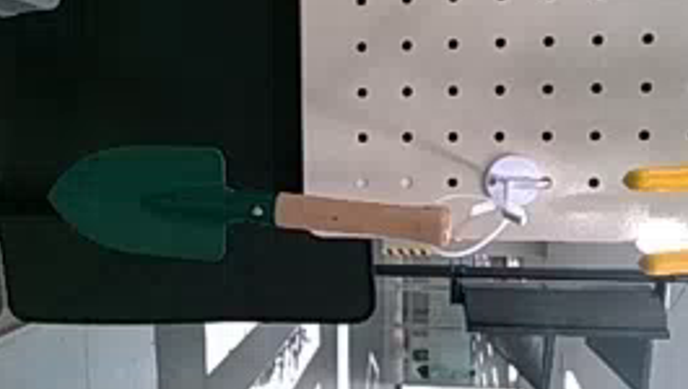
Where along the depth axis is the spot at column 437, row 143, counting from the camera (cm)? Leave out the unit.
35.5
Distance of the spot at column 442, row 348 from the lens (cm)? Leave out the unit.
321.2
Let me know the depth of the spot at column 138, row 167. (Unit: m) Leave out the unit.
0.295
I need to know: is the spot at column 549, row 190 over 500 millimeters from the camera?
No
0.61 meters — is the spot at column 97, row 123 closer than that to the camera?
Yes
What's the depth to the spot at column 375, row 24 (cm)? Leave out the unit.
35.3
